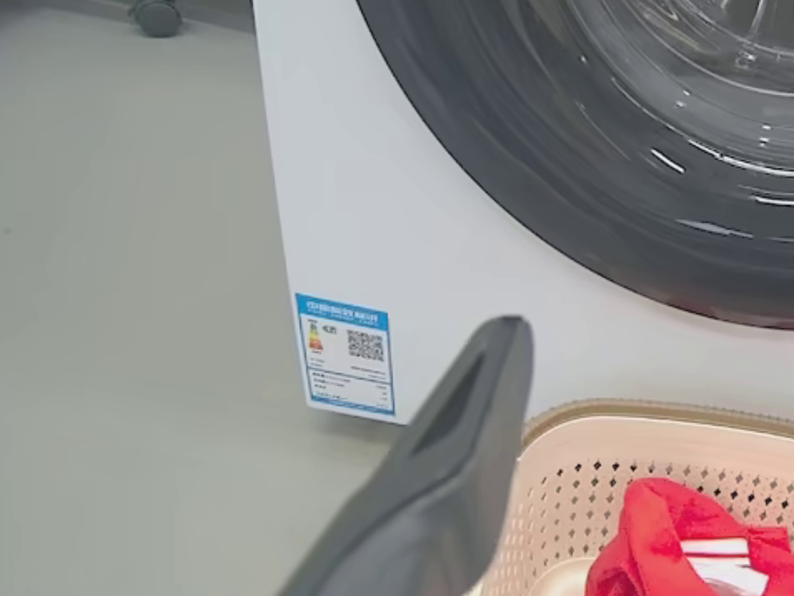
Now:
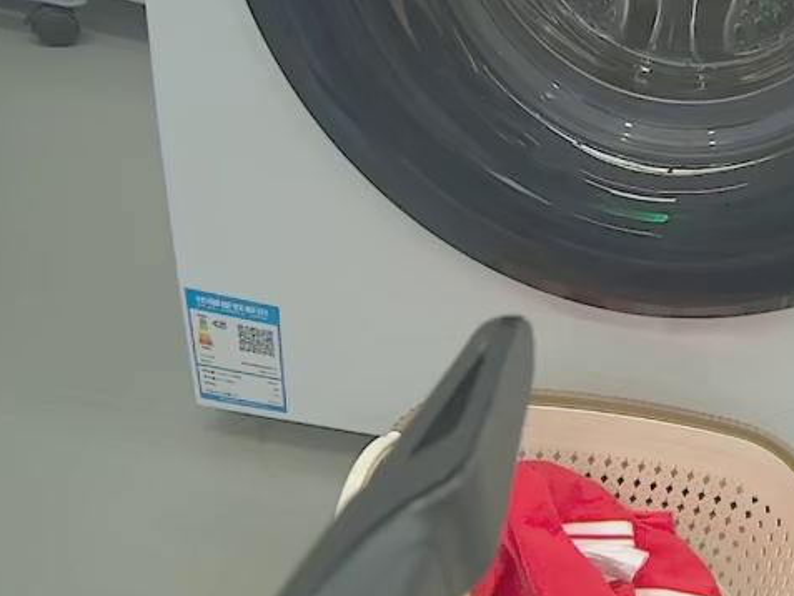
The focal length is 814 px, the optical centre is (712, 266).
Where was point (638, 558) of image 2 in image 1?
[758, 582]
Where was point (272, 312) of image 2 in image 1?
[381, 317]
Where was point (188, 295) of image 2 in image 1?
[298, 300]
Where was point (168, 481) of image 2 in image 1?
[278, 483]
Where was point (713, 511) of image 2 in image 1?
out of view
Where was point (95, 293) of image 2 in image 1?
[202, 288]
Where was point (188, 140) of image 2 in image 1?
[294, 143]
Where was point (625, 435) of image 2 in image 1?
[737, 447]
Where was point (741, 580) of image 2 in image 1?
out of view
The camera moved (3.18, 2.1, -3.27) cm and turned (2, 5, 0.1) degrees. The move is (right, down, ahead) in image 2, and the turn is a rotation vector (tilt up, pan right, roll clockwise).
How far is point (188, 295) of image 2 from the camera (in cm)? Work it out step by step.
In image 1: (298, 300)
Lens distortion: too large to triangulate
Depth by eye ≈ 56.8 cm
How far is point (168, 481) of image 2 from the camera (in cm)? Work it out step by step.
In image 1: (278, 483)
Lens distortion: too large to triangulate
Depth by eye ≈ 59.5 cm
